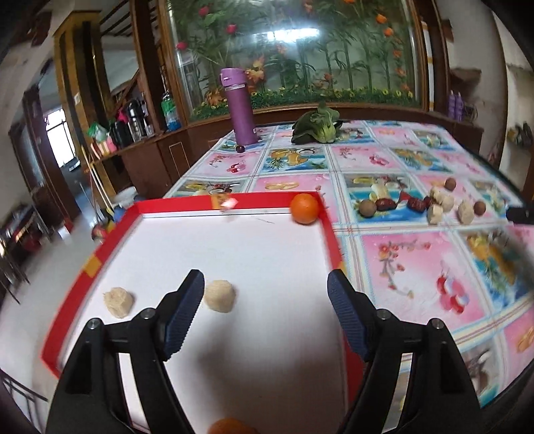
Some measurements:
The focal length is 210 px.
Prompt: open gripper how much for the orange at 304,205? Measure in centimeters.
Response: 3.2cm

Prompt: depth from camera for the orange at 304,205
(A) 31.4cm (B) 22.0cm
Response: B

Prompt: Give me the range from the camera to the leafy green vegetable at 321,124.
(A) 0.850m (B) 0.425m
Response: B

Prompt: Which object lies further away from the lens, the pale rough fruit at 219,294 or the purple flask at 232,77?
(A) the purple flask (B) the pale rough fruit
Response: A

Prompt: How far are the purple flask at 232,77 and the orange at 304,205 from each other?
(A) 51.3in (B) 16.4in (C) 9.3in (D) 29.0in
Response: B

